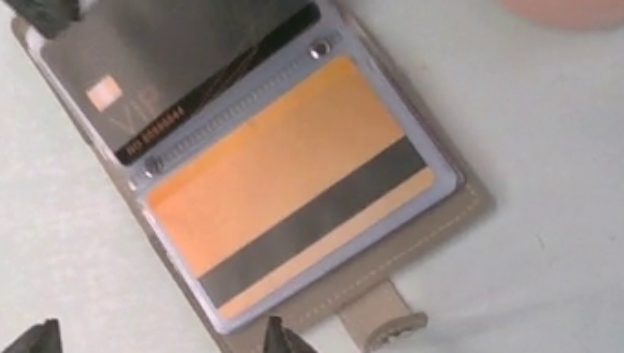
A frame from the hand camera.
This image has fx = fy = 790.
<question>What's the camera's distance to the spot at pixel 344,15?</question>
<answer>0.288 m.</answer>
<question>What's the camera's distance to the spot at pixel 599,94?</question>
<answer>0.285 m.</answer>
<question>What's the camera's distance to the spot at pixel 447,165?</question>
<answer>0.273 m.</answer>
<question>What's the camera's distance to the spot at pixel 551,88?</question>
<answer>0.286 m.</answer>
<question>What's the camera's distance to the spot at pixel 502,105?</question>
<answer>0.286 m.</answer>
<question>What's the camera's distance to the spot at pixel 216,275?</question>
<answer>0.271 m.</answer>
